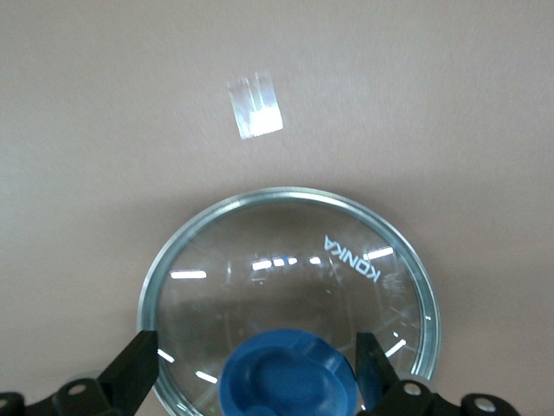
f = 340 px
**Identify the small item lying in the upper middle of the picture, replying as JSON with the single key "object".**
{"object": "small piece of clear, shiny plastic"}

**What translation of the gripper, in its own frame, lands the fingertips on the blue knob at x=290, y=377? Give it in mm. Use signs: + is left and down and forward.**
(-15, 8, -21)

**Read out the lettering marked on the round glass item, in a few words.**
KONKA, in white letters

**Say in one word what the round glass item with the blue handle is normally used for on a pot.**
covering

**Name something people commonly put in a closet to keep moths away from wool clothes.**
cedar blocks

